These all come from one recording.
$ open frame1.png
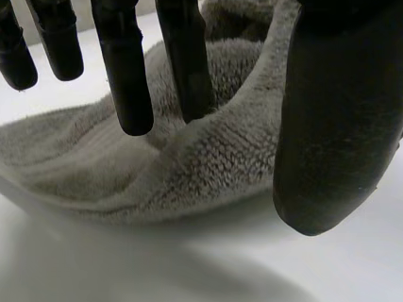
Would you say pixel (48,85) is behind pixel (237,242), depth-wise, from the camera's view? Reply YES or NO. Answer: YES
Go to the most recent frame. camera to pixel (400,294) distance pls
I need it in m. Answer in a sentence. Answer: It's roughly 0.176 meters from the lens.
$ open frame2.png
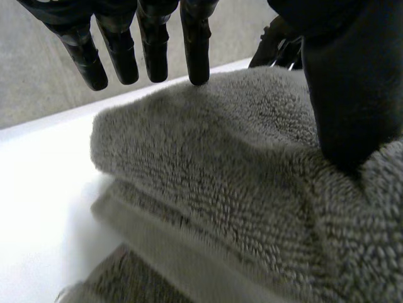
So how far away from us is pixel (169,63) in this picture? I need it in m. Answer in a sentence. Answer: It's roughly 0.746 meters from the lens.
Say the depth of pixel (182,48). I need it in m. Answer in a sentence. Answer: It's roughly 0.755 meters from the lens.
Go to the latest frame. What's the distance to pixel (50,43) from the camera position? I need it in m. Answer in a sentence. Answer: I'd estimate 0.563 meters.
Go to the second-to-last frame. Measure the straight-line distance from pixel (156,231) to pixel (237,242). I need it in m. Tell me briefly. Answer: Estimated: 0.047 meters.
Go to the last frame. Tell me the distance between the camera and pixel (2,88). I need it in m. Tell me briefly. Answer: About 0.534 meters.
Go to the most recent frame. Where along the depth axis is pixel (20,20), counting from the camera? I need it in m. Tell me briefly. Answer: Depth: 0.524 meters.
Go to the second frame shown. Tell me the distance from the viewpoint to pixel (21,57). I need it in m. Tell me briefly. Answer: Somewhere near 0.539 meters.
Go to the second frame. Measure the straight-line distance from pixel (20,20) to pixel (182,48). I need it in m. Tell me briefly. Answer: roughly 0.402 meters
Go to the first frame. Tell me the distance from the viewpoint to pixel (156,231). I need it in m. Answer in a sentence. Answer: It's about 0.213 meters away.
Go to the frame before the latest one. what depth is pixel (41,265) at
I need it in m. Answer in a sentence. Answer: It's about 0.193 meters away.
